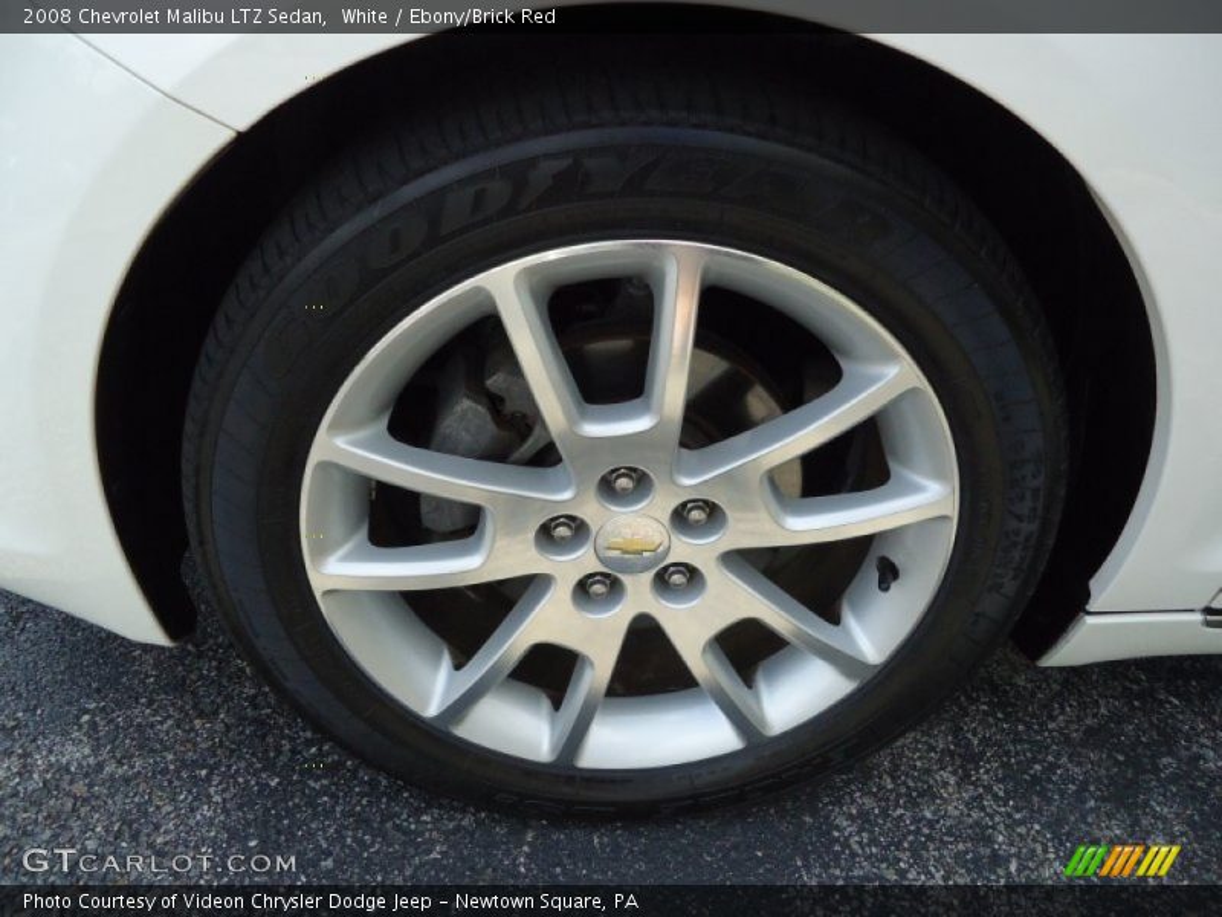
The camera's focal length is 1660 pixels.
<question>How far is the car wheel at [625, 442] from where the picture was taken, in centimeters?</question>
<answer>119.8 cm</answer>
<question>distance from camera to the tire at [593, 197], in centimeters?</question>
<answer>111.5 cm</answer>
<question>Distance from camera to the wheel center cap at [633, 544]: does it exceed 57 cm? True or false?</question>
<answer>true</answer>
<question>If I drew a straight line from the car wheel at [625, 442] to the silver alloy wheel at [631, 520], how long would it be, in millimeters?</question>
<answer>70 mm</answer>
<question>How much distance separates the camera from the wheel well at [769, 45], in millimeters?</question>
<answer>1151 mm</answer>
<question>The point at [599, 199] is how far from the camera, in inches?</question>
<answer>43.9 in</answer>
